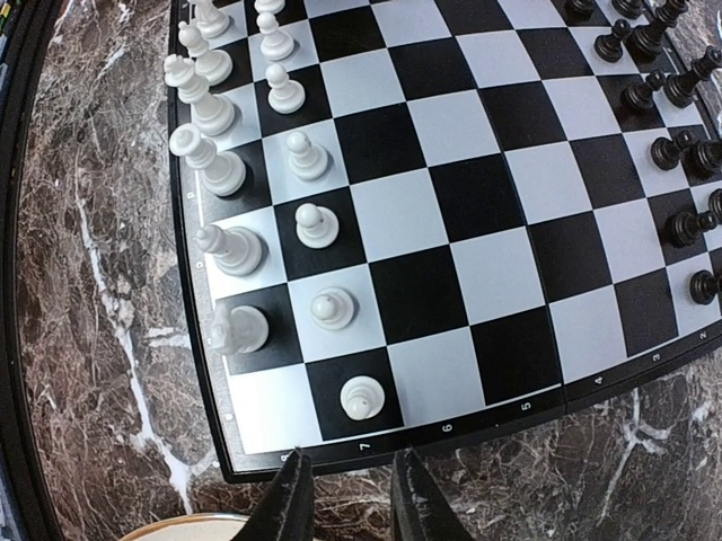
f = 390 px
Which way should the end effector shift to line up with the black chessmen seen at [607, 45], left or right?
right
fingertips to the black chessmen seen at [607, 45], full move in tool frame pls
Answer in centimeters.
right by 12.4 cm, up by 12.7 cm, forward by 10.9 cm
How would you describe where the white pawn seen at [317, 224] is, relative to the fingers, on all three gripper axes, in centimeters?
left by 1.2 cm, up by 4.5 cm, forward by 6.2 cm
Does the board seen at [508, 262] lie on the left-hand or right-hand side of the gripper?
right
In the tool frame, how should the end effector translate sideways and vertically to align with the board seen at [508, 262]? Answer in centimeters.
right by 5.9 cm, up by 3.1 cm
